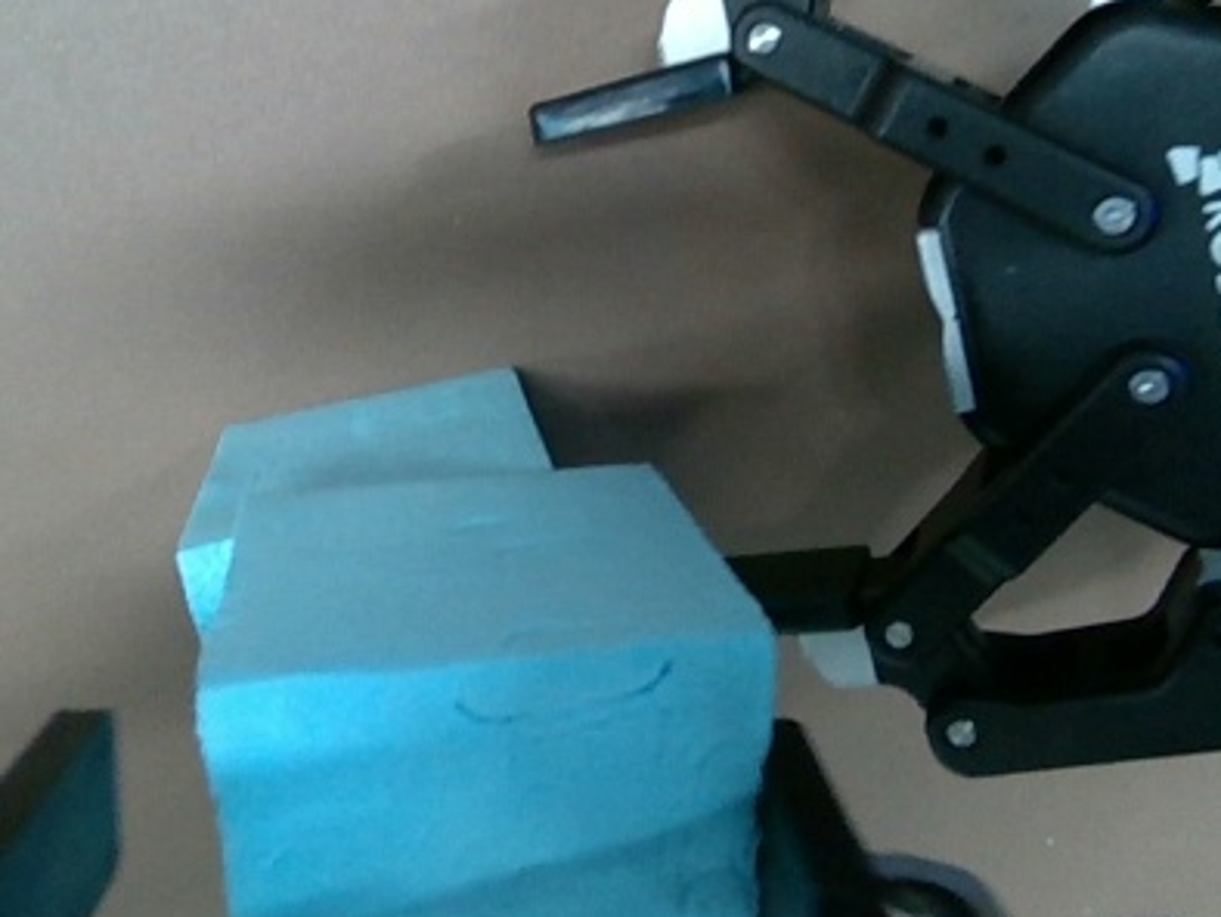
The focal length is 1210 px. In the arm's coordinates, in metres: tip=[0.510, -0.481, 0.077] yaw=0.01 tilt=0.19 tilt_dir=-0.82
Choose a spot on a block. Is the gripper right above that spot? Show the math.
Block: at (484, 689)
Spot straight below the gripper: (430, 755)
Error right in the picture ≈ 0.004 m
Error up in the picture ≈ 0.030 m
Picture right, in the arm's axes = (cos(yaw), sin(yaw)) = (cos(0.01), sin(0.01)) = (1.000, 0.010)
Picture up, in the arm's axes = (-sin(yaw), cos(yaw)) = (-0.010, 1.000)
Move = error right * picture right + error up * picture up = 0.004 * (1.000, 0.010) + 0.030 * (-0.010, 1.000) = (0.004, 0.030) m
New position = tip + move = (0.510, -0.481) + (0.004, 0.030) = (0.514, -0.451) m
Length of the move = sqrt(0.004^2 + 0.030^2) = 0.030 m
Lined up (within 0.02 m)? 0.030 >= 0.02, so no
